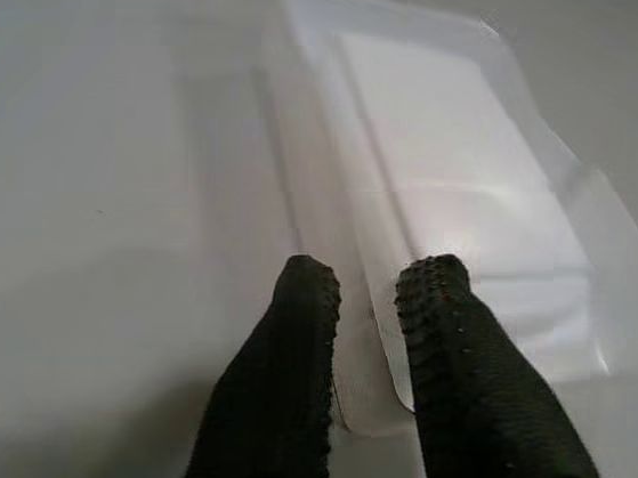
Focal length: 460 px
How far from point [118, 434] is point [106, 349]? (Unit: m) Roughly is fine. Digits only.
0.02

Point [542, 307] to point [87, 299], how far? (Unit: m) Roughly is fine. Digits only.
0.12

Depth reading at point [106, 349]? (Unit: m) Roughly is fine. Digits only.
0.11

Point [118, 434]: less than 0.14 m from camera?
yes

